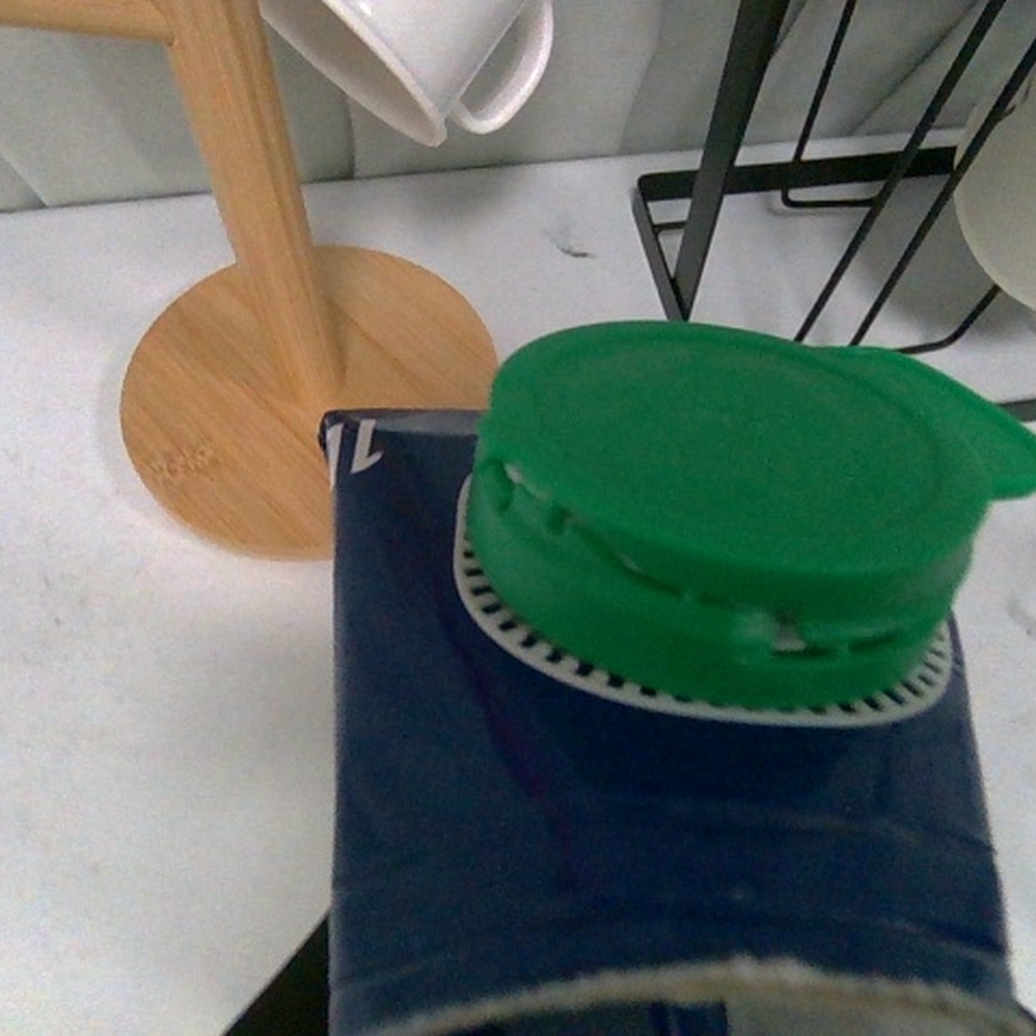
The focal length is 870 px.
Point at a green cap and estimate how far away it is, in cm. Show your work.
Location: (734, 488)
Edges: (471, 482), (971, 550)
Apparent size = sqrt((971 - 471)**2 + (550 - 482)**2) = 505 px
True size ~ 3.6 cm
Distance = focal length * true size / apparent size = 870 * 3.6 / 505 = 6.2 cm
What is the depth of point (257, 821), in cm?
23.6
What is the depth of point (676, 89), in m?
0.323
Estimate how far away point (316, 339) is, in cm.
25.7
